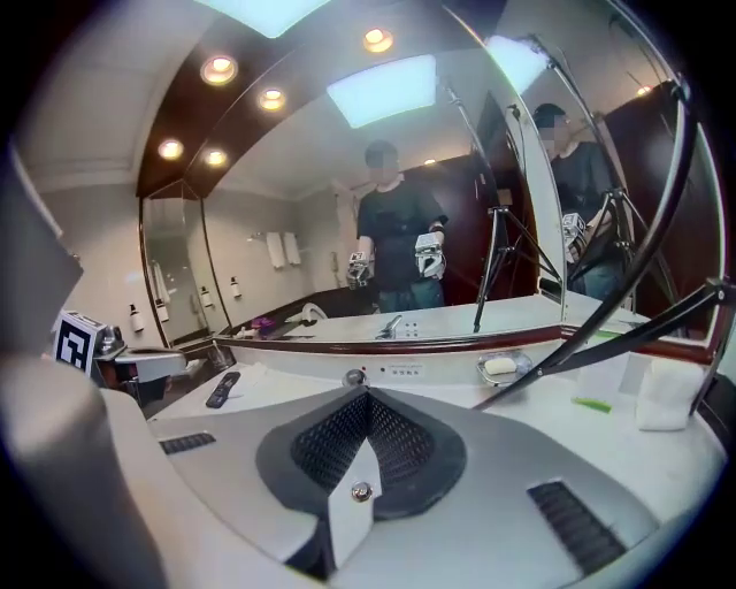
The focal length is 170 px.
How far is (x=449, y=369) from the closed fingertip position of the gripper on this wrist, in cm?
33.1

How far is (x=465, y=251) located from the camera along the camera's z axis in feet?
5.094

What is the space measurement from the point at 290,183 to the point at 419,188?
5.031ft

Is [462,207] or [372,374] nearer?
[372,374]

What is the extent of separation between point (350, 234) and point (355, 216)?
34.6 cm

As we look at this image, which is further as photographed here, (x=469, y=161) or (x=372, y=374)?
(x=469, y=161)

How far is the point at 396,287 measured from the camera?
1053 millimetres

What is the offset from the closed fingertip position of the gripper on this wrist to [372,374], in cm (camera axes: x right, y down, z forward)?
(1.3, 15.5, 32.8)

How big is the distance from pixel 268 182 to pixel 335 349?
194.3 cm

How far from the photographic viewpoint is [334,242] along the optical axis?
1.951 m

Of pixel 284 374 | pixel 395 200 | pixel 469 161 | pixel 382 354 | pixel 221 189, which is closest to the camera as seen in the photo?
pixel 382 354

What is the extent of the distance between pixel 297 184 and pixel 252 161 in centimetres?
61.7

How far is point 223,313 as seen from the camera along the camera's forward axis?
3.753 ft

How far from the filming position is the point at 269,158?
1178 mm

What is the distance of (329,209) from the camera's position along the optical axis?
1871 mm

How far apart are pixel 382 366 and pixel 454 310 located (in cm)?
56.4

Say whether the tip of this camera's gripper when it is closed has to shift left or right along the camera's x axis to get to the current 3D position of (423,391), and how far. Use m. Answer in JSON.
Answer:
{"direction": "right", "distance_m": 0.136}

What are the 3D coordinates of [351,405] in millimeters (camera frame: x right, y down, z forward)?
(-10, 59, 85)

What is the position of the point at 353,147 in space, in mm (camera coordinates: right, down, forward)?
(-155, -1425, 1370)

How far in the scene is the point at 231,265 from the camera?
1221 mm

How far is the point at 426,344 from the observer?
0.364m

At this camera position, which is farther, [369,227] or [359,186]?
[359,186]

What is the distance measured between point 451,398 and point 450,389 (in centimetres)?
2.8

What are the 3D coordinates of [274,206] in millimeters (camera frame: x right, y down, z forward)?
(-1057, -990, 1659)

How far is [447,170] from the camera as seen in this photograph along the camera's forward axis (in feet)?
4.604

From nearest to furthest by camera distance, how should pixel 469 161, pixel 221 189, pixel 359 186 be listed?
pixel 221 189, pixel 469 161, pixel 359 186

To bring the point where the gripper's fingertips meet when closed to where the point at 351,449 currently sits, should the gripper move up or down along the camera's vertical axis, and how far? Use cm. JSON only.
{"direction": "down", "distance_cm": 3.3}
